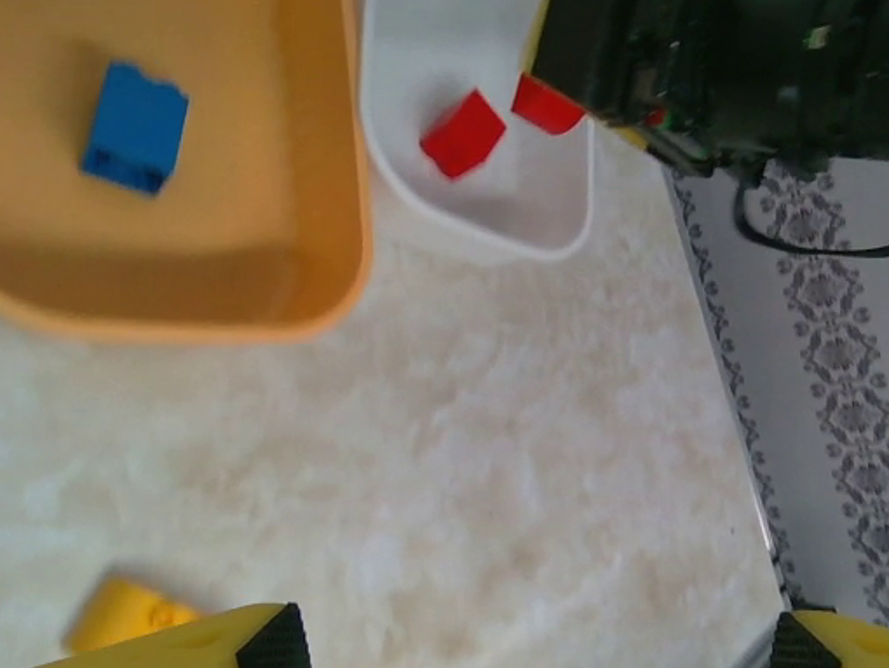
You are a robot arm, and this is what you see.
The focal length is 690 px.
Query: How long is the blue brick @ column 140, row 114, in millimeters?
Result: 46 millimeters
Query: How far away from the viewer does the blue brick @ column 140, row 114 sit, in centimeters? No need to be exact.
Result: 29 centimeters
